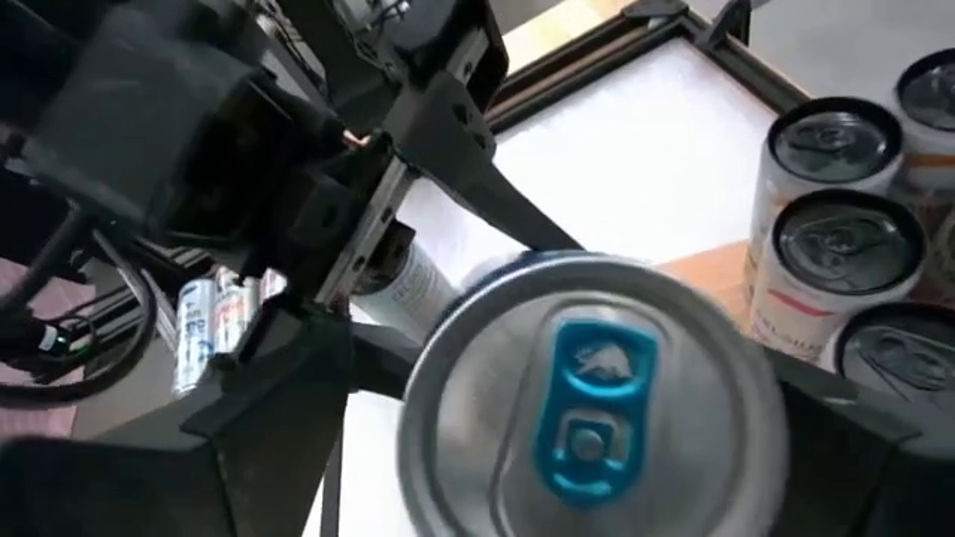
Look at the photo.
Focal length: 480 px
Camera-to-blue canned beverage at (197, 296) range? In cm, please. No need to be exact. Format: JSON
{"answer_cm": 60}
Camera-to-blue pull-tab at (591, 425) range? In cm, please. No need to be exact. Format: JSON
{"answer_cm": 7}
The blue pull-tab at (591, 425) — real length? In cm, please. No need to be exact. Format: JSON
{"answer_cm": 3}
Determine whether the blue pull-tab at (591, 425) is narrower than 4 centimeters. Format: JSON
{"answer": true}
